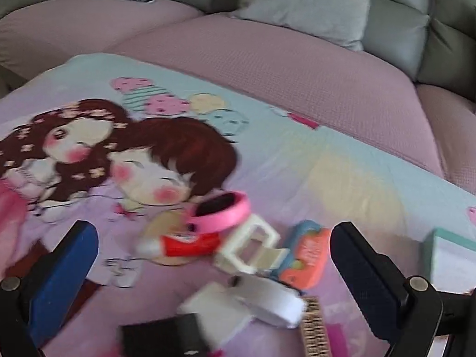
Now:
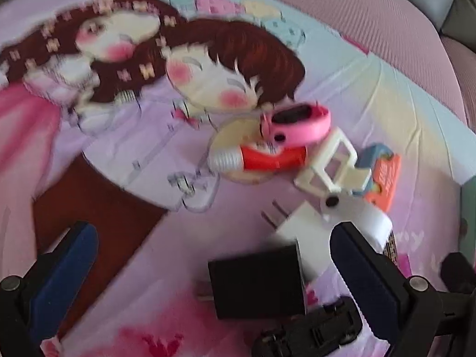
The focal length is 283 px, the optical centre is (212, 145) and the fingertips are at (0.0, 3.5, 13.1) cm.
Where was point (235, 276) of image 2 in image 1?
[138, 338]
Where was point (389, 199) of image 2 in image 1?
[314, 273]
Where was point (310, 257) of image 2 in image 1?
[211, 328]
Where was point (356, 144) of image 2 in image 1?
[282, 223]
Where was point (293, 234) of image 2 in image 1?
[193, 310]
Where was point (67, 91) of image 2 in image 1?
[34, 187]
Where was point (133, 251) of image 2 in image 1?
[73, 315]
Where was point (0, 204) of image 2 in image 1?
out of view
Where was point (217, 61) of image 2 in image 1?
[156, 160]
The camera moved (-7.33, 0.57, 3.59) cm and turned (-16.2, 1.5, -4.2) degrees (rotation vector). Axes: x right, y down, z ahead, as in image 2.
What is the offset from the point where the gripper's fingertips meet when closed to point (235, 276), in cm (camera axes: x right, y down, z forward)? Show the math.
Same point in image 1: (138, 338)
Lens distortion: too large to triangulate
Depth by eye ~ 14.2 cm
Right of the camera ~ 1.2 cm
Down from the camera ~ 7.1 cm
From the fingertips = (right, down, depth) - fingertips = (1.2, 7.1, 14.2) - (0.0, 3.5, 13.1) = (1.2, 3.6, 1.1) cm
If I closed now, would that point be between the fingertips? no
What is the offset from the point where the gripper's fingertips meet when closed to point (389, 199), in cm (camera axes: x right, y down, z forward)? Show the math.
Same point in image 1: (314, 273)
Lens distortion: too large to triangulate
Depth by eye ~ 19.8 cm
Right of the camera ~ 14.7 cm
Down from the camera ~ 4.5 cm
From the fingertips = (right, down, depth) - fingertips = (14.7, 4.5, 19.8) - (0.0, 3.5, 13.1) = (14.7, 1.0, 6.7) cm
If I closed now, would that point be between the fingertips? no
